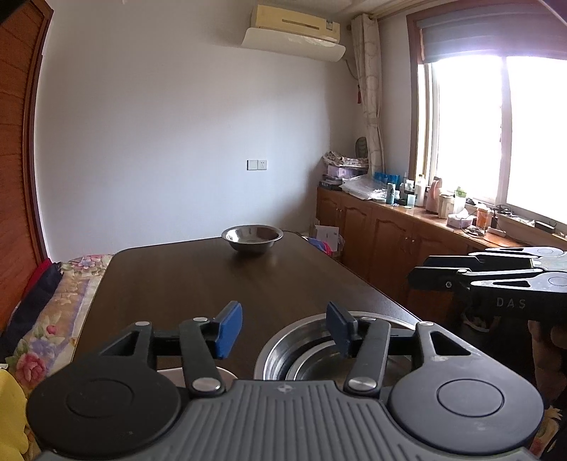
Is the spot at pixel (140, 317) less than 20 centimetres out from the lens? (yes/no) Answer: No
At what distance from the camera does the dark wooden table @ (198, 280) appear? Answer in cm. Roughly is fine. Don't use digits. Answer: Forty-two centimetres
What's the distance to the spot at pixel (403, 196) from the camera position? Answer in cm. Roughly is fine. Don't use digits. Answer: One hundred sixty centimetres
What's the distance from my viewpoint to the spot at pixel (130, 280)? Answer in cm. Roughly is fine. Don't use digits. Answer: Forty-one centimetres
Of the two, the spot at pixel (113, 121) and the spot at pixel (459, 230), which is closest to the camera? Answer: The spot at pixel (459, 230)
